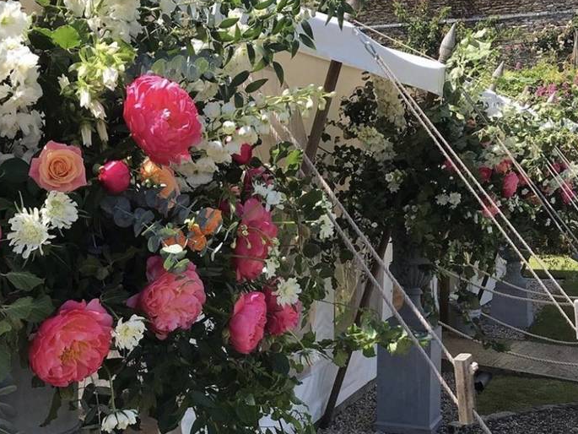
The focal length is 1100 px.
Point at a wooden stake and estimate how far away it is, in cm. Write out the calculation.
Pixel: (322, 112)
Edge pixels: (309, 159), (337, 61)
Apparent size = √((337 − 309)² + (159 − 61)²) = 102 px
Real size ≈ 40.5 cm
Depth = focal length × real size / apparent size = 1100 × 40.5 / 102 = 436.8 cm
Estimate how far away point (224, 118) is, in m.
2.810
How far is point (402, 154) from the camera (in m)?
4.959
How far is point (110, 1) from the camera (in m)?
2.717
